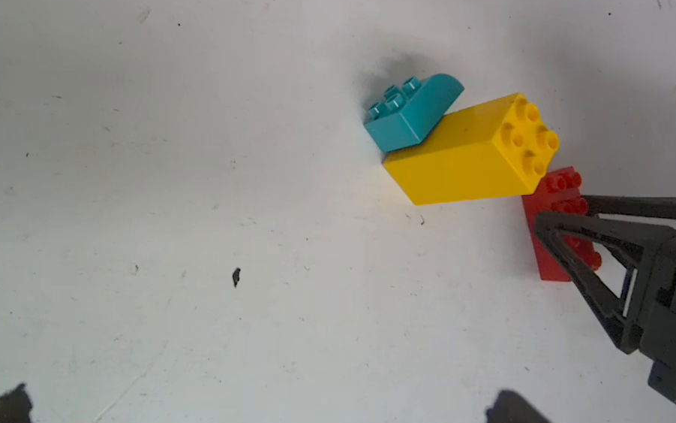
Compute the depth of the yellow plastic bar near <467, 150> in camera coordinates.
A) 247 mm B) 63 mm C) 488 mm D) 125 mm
A) 247 mm
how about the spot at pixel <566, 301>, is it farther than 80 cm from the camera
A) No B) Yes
A) No
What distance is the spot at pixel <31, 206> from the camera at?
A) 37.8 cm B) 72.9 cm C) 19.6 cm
C) 19.6 cm
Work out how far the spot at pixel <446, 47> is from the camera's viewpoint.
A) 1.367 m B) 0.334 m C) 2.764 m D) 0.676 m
B) 0.334 m
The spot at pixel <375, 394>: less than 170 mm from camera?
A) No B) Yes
A) No
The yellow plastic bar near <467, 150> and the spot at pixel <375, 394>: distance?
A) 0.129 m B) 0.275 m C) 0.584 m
A) 0.129 m
